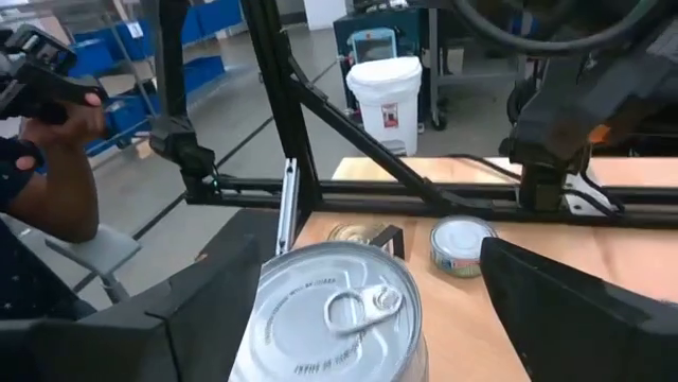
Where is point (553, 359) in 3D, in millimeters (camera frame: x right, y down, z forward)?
(47, 37, 75)

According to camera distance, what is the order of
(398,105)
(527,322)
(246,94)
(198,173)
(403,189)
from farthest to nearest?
(246,94)
(398,105)
(198,173)
(403,189)
(527,322)

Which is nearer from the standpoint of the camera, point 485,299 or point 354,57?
point 485,299

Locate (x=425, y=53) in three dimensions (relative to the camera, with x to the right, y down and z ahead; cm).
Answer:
(60.4, -100.5, 245.2)

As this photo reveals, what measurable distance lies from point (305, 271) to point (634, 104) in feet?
0.601

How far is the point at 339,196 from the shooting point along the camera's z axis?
0.612 metres

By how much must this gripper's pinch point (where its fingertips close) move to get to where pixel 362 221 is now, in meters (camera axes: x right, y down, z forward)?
(0.025, 0.028, 0.455)

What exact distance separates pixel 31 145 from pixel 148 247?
5.166 feet

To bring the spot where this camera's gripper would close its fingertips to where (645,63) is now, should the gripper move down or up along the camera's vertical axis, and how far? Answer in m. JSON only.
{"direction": "up", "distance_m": 0.081}

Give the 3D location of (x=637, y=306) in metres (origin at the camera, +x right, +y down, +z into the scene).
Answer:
(0.058, 0.022, 0.067)

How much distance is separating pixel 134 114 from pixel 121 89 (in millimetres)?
338

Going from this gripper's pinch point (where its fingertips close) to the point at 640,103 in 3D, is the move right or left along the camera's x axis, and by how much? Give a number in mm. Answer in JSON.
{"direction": "right", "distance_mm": 139}

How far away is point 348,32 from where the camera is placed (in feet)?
8.106

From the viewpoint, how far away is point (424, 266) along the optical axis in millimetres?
461

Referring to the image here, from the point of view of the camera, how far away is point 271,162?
2.365 metres

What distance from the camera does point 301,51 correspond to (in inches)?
173.35

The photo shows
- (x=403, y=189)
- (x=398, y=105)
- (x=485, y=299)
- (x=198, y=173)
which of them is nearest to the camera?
(x=485, y=299)

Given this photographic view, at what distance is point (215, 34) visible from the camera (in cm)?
349.1

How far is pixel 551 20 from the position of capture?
20.8 cm

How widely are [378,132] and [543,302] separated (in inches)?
88.88

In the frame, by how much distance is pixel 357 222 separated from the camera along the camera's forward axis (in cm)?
56.4

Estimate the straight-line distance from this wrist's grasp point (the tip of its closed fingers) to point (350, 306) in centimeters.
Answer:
4.3

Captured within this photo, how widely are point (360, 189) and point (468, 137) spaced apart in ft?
6.746

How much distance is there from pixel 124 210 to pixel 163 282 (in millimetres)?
2595

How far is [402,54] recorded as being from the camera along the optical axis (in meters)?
2.411

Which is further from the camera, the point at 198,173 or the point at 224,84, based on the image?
the point at 224,84

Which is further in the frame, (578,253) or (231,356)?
(578,253)
